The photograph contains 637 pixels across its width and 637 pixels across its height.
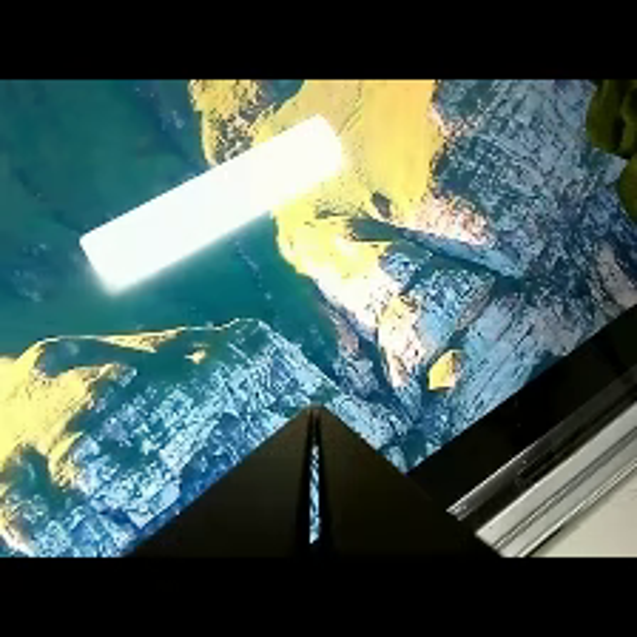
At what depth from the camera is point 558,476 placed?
515mm

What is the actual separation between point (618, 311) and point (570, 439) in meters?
0.119

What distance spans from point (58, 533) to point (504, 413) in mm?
337

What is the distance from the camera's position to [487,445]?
520 mm

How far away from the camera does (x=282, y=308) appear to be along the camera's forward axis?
51.8 cm

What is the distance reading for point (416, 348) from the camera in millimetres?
527

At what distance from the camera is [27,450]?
0.471 meters

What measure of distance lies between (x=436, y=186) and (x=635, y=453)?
257 mm

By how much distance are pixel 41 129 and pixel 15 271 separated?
11.0cm

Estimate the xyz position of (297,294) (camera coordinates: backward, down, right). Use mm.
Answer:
(-522, -27, 0)

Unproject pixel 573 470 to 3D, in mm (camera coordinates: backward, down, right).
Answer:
(-515, 106, 208)

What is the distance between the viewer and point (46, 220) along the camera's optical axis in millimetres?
500

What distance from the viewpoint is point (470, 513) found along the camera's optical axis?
0.508 meters

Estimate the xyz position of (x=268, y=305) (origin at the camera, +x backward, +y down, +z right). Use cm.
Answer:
(-51.7, -1.8, -2.2)

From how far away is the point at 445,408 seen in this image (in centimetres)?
52.1

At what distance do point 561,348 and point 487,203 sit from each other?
5.23 inches

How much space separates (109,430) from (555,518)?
0.334 m

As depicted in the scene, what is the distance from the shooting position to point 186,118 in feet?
1.749
